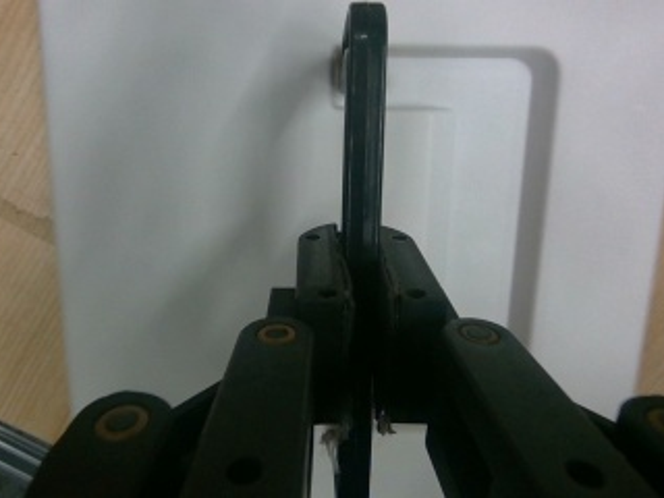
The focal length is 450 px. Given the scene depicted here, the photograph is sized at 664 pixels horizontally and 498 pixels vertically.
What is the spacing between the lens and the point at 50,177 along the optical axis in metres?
0.154

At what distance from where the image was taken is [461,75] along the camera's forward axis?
0.156m

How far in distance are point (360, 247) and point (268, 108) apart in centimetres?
8.5

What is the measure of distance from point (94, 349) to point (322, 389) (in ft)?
0.419

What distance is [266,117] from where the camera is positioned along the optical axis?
155 mm

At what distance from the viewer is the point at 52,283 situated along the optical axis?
0.162 m

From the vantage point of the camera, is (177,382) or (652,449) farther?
(177,382)

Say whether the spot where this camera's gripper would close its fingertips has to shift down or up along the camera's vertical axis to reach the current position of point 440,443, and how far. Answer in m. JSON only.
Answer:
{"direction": "down", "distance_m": 0.025}

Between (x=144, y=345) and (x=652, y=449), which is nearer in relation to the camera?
(x=652, y=449)

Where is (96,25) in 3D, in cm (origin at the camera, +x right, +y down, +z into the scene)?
(-7.9, -7.5, 14.5)

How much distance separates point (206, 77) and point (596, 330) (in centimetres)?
17.4

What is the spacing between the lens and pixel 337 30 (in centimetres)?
15.1

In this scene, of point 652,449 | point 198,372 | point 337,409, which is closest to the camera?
point 652,449

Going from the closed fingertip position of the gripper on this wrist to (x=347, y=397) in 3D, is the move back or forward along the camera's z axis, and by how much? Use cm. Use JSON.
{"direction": "back", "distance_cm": 3.0}

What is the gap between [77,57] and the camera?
147 millimetres

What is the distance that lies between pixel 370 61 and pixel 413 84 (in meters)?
0.080

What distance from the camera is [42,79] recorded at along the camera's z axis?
14.7 centimetres

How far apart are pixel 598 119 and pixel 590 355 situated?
0.090 meters

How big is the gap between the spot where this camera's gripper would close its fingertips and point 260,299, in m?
0.065

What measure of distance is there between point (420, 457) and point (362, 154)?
146mm

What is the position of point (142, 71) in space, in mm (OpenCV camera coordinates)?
(-65, -60, 149)

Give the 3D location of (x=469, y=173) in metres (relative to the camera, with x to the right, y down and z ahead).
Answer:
(0.049, -0.027, 0.164)

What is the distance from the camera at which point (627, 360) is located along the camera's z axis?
183mm

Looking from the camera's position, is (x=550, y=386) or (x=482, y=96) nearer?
(x=550, y=386)

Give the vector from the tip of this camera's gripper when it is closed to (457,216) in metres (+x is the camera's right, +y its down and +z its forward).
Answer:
(0.041, -0.018, 0.054)

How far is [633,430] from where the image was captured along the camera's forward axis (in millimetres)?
58

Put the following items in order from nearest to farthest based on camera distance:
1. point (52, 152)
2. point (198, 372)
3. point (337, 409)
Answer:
point (337, 409)
point (52, 152)
point (198, 372)
